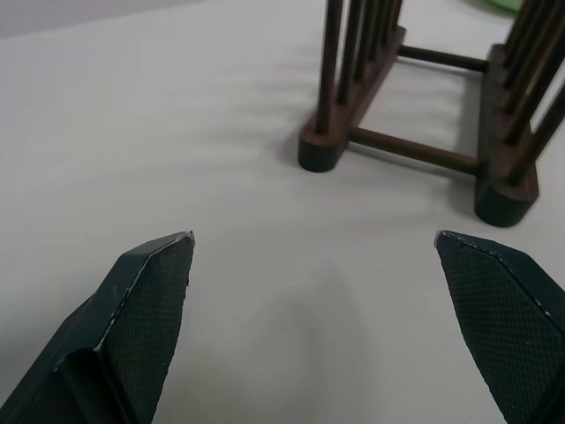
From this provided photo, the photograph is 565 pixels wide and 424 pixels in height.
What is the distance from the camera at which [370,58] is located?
0.264 m

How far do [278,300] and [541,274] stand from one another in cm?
9.1

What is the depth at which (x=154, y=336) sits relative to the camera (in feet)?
0.237

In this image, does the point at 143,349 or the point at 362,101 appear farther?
the point at 362,101

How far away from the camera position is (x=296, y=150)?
213 mm

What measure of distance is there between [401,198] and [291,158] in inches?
2.63

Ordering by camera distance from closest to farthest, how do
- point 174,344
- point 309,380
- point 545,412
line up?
point 545,412 → point 174,344 → point 309,380

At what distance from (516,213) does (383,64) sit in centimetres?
16.0

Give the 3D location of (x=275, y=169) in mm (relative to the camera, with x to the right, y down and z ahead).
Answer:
(-4, -26, 201)

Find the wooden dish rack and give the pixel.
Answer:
(415, 106)

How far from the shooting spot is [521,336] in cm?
6.6

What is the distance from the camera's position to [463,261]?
0.288 feet

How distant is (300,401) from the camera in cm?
11.4

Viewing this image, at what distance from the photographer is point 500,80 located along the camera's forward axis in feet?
0.819

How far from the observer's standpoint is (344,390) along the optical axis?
116 mm

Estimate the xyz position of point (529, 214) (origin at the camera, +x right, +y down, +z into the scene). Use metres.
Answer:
(0.129, 0.000, 0.181)

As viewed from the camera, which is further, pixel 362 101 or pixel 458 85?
pixel 458 85

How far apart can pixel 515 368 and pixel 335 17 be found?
15.6 cm
